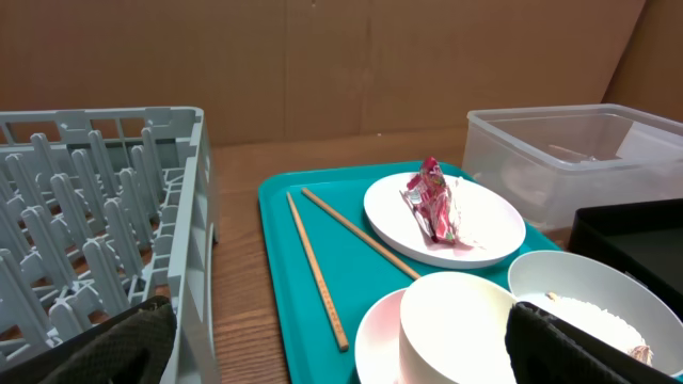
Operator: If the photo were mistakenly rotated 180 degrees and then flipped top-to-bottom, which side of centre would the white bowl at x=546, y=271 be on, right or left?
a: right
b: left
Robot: b
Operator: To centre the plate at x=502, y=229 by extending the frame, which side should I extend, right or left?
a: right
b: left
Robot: a
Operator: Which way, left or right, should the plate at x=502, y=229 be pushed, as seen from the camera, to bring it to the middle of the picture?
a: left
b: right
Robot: a
